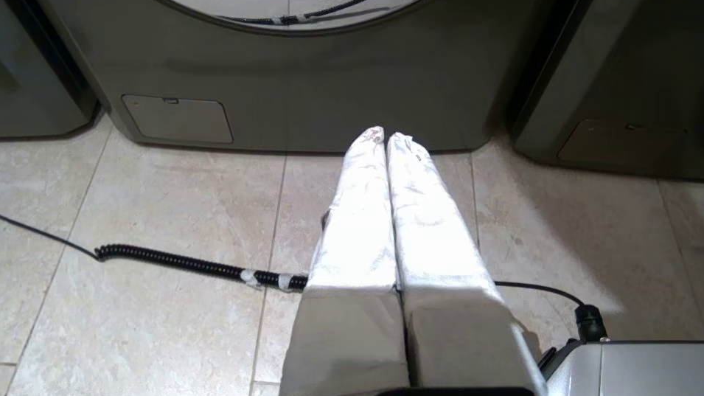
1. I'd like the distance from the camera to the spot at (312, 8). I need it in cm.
58.0 centimeters
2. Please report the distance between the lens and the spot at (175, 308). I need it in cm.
73.9 centimeters
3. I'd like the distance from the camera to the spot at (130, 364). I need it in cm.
69.6 centimeters
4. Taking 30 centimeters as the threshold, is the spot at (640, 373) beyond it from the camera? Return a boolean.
true
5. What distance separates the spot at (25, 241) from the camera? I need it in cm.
78.2 centimeters
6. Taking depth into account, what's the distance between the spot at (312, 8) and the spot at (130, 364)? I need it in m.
0.551 meters
